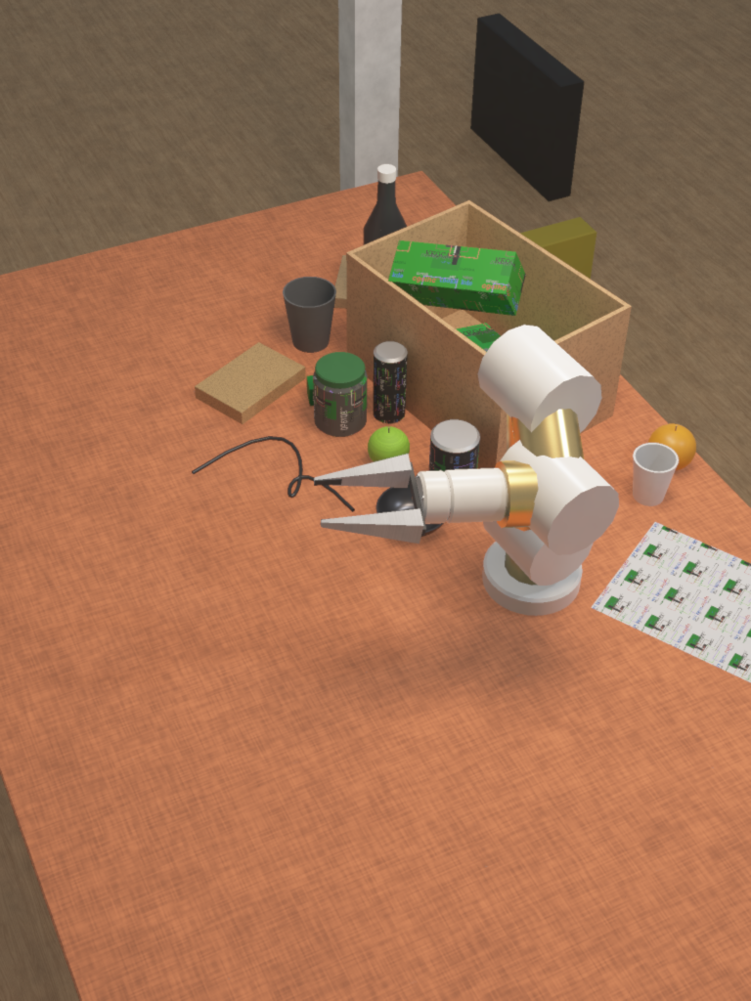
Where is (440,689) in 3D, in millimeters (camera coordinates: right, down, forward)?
(87, 254, 1870)

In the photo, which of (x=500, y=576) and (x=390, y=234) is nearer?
(x=500, y=576)

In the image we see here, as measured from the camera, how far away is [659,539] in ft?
6.823

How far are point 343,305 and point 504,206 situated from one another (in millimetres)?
2149

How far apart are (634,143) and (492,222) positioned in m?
2.697

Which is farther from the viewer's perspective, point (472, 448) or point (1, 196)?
point (1, 196)

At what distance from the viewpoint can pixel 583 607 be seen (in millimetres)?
1979

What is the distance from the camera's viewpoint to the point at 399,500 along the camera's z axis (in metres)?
2.117

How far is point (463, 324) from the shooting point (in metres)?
2.458

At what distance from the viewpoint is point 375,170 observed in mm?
3389

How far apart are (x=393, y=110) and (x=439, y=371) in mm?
1354

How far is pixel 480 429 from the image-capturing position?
213.5cm

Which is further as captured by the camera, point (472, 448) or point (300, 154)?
point (300, 154)

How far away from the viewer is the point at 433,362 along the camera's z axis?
2.160 m

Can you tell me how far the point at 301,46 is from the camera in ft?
17.394

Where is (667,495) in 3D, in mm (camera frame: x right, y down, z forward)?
(451, -8, 2149)

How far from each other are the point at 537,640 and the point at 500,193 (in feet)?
9.482
